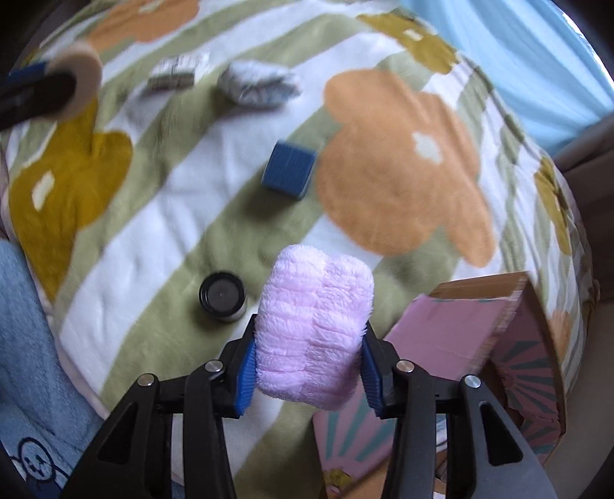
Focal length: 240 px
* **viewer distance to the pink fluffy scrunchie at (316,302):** 4.0 in.
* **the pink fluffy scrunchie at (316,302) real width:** 1.8 in.
